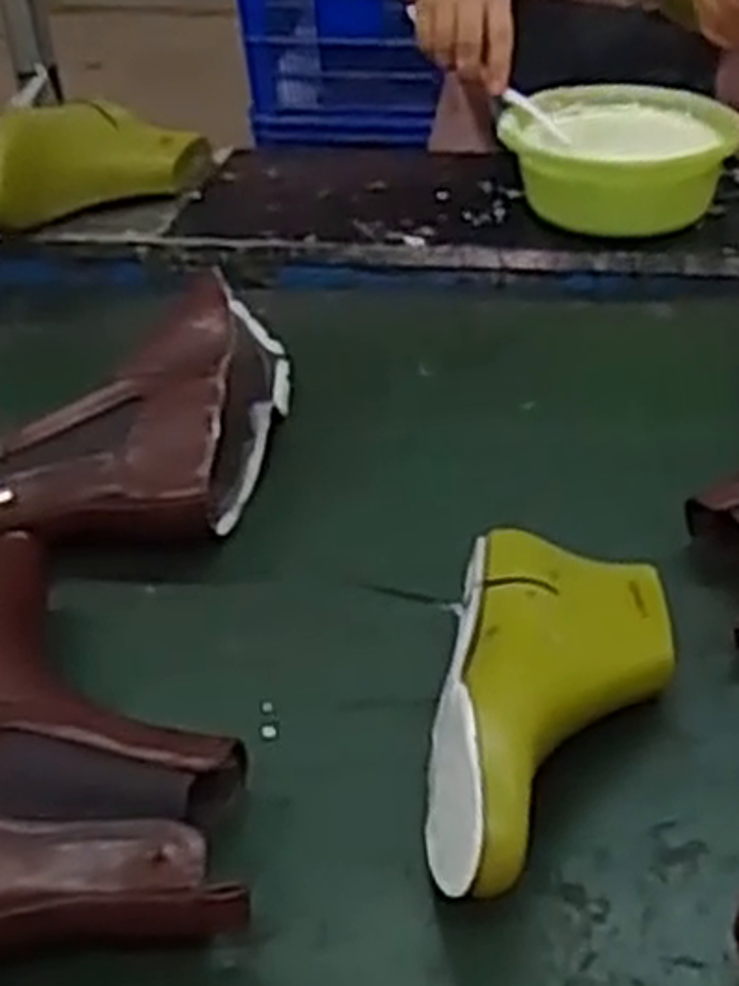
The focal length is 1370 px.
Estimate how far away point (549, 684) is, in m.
0.625
